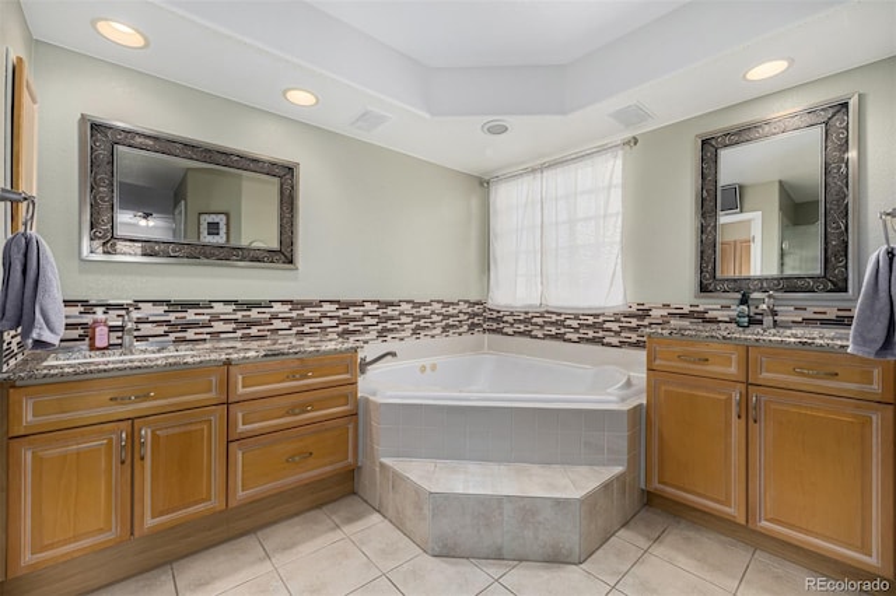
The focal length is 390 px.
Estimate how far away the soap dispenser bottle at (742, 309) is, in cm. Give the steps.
Endpoints: (743, 290), (743, 328)
Actual size ≈ 20.6 cm
Size in pixels = 328 − 290 = 38 px
Depth = focal length × actual size / size in pixels = 390 × 20.6 / 38 = 211.4 cm
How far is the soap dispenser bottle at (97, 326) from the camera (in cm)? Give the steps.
Endpoints: (99, 308), (99, 350)
Actual size ≈ 19.1 cm
Size in pixels = 350 − 308 = 42 px
Depth = focal length × actual size / size in pixels = 390 × 19.1 / 42 = 177.4 cm
